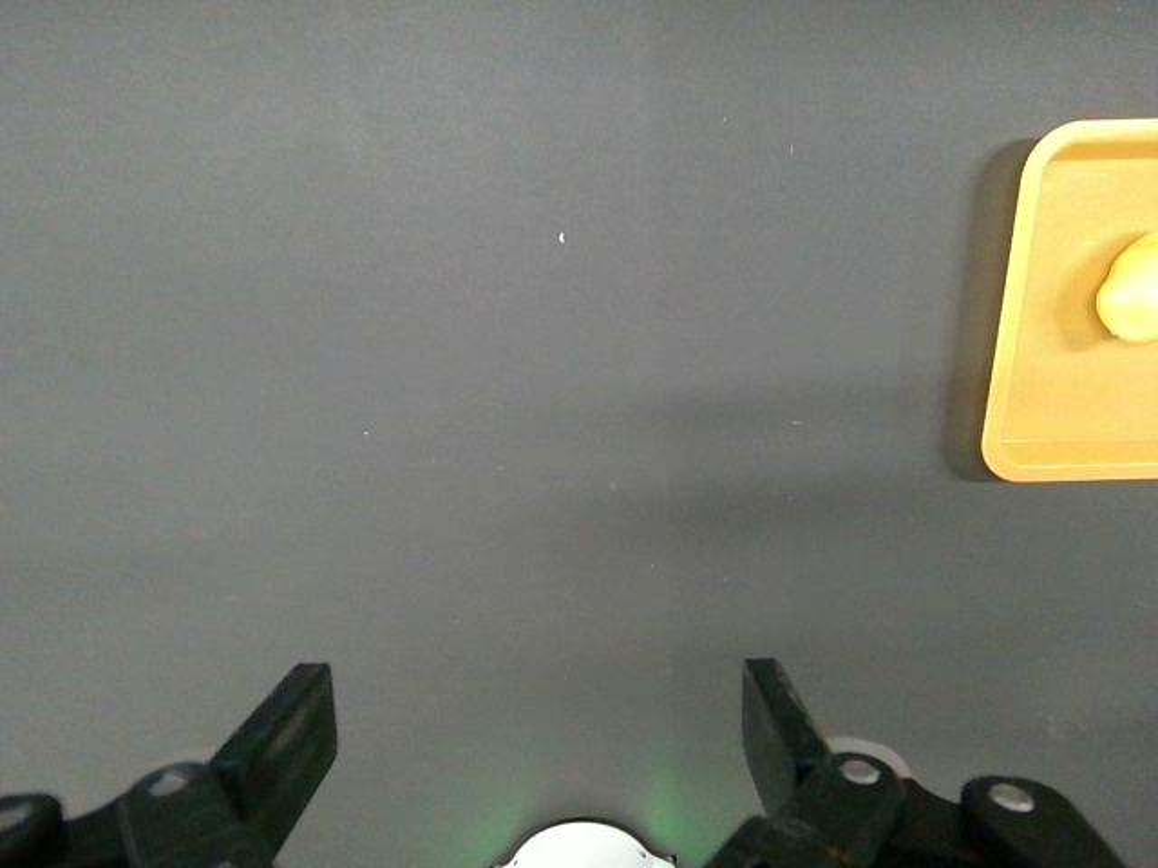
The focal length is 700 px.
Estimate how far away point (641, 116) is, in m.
0.500
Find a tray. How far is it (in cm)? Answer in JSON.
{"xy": [1041, 306], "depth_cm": 53.7}
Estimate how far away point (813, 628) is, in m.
0.622
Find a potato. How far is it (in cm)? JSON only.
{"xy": [1129, 288], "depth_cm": 50.7}
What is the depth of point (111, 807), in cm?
10.5
